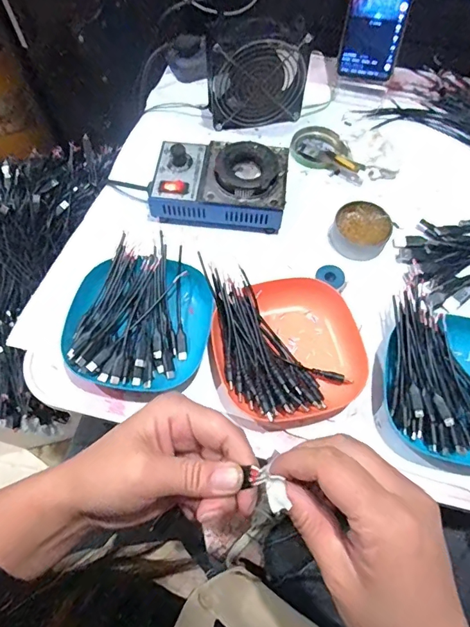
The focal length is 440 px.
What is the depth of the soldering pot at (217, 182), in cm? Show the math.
Opposite edges: (153, 178), (286, 192)
Actual size ~ 15.6 cm
Size in the image = sqrt((286 - 153)**2 + (192 - 178)**2) = 134 px
Distance from the camera = focal length * actual size / size in the image = 440 * 15.6 / 134 = 51.2 cm
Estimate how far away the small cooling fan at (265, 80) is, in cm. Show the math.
Opposite edges: (258, 16), (258, 127)
Actual size ~ 13.6 cm
Size in the image = 127 - 16 = 111 px
Distance from the camera = focal length * actual size / size in the image = 440 * 13.6 / 111 = 53.9 cm
